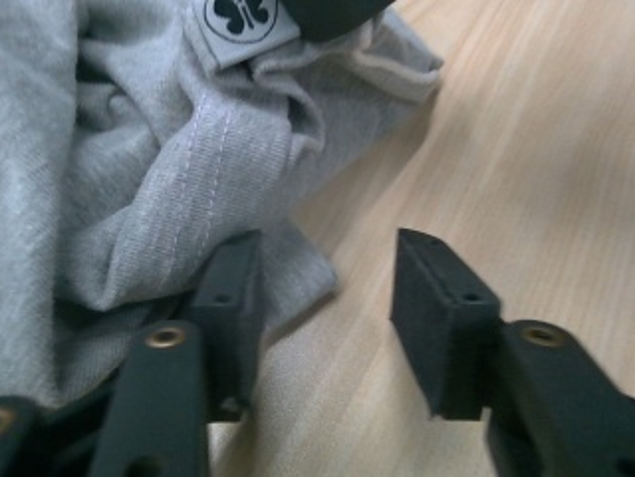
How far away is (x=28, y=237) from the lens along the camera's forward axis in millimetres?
73

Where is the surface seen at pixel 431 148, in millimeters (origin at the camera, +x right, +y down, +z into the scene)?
(42, -34, 165)

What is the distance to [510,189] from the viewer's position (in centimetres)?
15.6

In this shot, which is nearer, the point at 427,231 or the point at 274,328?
the point at 274,328

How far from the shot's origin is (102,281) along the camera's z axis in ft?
0.251

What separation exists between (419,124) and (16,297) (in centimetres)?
14.6

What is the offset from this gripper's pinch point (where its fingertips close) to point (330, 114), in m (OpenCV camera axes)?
(0.002, -0.045, 0.016)

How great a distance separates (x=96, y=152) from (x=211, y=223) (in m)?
0.030

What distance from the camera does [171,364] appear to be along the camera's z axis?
0.060 metres

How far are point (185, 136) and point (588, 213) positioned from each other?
5.43 inches

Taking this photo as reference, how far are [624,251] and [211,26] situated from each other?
14.3 centimetres

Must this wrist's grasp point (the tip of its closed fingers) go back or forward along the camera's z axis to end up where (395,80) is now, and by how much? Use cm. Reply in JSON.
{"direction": "forward", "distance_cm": 3.0}

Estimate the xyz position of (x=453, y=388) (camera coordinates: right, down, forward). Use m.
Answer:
(0.023, 0.026, 0.075)

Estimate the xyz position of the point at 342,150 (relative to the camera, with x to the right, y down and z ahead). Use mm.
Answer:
(8, -30, 147)

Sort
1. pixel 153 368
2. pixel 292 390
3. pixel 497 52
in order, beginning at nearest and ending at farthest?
pixel 153 368, pixel 292 390, pixel 497 52

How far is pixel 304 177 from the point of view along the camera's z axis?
0.402 feet

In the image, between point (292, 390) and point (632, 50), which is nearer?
point (292, 390)

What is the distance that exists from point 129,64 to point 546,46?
7.64 inches

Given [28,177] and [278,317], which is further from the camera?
[278,317]

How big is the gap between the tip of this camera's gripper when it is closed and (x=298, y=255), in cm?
0.8

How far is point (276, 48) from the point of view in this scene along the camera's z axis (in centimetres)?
8.8

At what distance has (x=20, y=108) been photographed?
0.082m

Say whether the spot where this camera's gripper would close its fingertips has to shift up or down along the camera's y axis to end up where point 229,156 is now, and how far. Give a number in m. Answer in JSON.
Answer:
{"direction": "up", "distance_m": 0.024}

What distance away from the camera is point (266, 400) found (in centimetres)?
10.7

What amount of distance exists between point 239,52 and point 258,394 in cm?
8.0

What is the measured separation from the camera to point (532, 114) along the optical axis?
0.181m

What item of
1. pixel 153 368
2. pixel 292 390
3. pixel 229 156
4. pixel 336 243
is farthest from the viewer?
pixel 336 243
